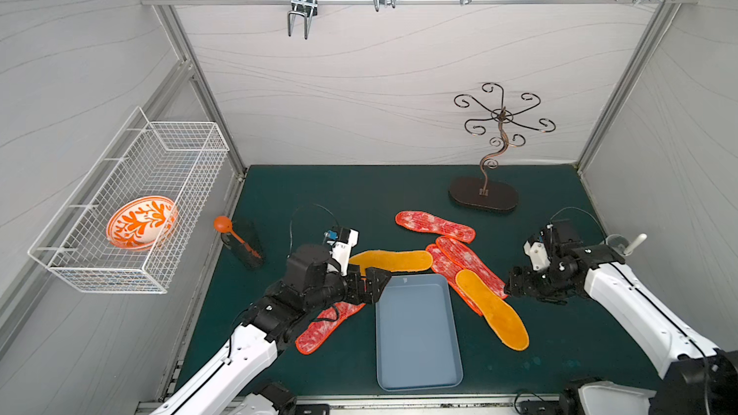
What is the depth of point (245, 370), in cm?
49.1
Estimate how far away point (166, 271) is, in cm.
61.0
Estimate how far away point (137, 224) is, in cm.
67.1
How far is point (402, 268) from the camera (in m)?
0.992
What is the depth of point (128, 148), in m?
0.719
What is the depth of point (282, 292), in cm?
60.0
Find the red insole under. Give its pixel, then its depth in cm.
(440, 265), 99.5 cm
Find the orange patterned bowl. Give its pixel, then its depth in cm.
(140, 223), 67.5 cm
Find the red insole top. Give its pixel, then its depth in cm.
(412, 220), 109.2 cm
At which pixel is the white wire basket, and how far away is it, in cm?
(128, 229), 65.8 cm
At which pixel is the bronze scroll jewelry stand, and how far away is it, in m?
(475, 191), 1.154 m
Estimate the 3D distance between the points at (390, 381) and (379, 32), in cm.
84.3
